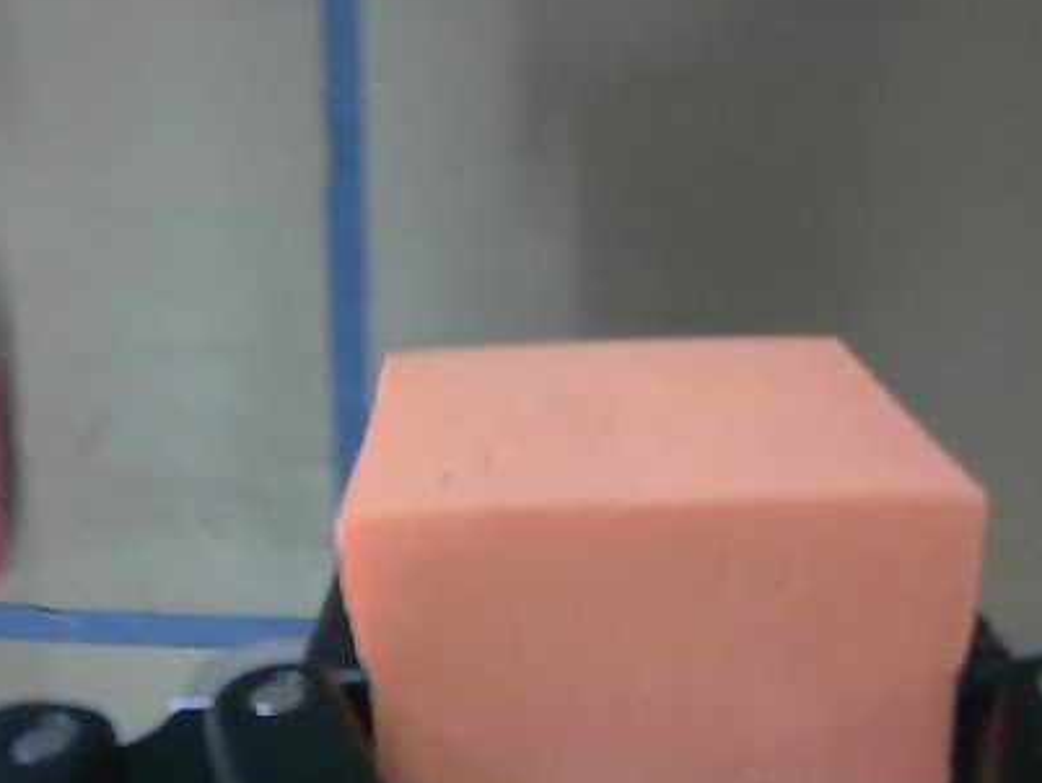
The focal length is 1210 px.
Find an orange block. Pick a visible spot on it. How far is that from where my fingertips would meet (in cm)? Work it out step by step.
Where the fingertips would meet: pixel (635, 559), depth ≈ 15.9 cm
Orange block: pixel (662, 579), depth ≈ 11.8 cm
Forward = object depth - fingertip depth = 11.8 - 15.9 = -4.1 cm
Right of the fingertips ≈ 0.0 cm
Down from the fingertips ≈ -0.8 cm
Total distance = √(forward² + right² + down²) = √((-4.1)² + 0.0² + (-0.8)²) = 4.2 cm
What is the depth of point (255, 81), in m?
0.308
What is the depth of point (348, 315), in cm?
32.0
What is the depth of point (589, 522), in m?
0.116
